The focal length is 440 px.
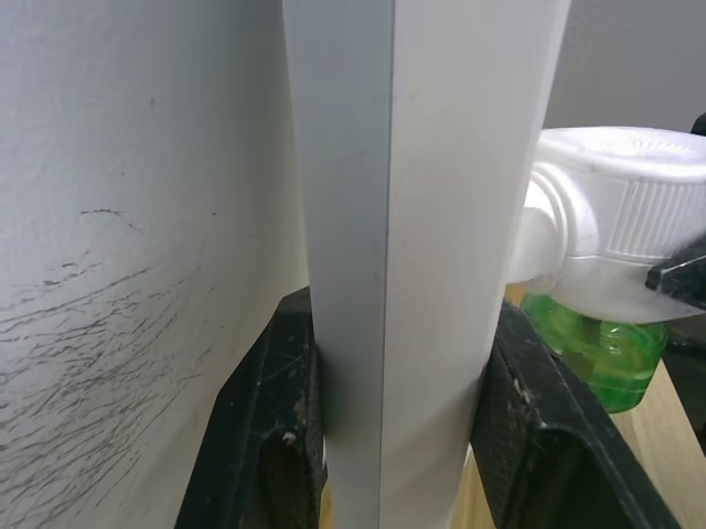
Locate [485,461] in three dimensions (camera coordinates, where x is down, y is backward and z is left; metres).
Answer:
(0.033, -0.072, -0.022)

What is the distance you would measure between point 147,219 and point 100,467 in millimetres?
53

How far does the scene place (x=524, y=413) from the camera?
5.9cm

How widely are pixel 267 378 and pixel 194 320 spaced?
0.154ft

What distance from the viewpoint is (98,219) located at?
7.2cm

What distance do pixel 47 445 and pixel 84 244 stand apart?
0.037 meters

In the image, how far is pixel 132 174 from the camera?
7.6cm

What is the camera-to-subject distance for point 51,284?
68 mm

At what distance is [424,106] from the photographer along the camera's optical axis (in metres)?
0.049

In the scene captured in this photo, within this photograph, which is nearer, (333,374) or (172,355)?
(333,374)

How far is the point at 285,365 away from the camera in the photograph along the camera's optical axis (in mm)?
66

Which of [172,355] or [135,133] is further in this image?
[172,355]

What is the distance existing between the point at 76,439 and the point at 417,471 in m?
0.065

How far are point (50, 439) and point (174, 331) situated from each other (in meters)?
0.030

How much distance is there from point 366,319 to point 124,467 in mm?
74

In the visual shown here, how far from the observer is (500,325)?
0.239ft

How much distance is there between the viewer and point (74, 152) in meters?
0.065

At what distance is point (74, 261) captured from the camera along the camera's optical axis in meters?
0.071

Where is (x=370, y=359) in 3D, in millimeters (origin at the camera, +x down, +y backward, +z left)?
(14, -64, -3)

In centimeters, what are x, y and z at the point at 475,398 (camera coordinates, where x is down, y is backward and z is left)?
(2.2, -7.1, -2.0)

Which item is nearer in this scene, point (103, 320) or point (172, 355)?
point (103, 320)
